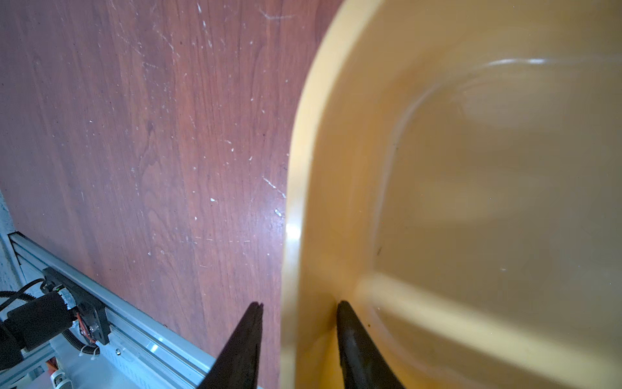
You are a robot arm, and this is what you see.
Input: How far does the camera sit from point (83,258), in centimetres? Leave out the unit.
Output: 31.6
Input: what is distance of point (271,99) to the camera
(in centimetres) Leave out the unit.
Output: 12.0
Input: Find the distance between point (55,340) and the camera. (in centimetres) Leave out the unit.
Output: 37.3
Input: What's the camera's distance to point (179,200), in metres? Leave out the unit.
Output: 0.180
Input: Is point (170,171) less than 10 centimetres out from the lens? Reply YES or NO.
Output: NO
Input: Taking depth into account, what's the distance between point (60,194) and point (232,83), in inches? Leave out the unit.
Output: 13.2
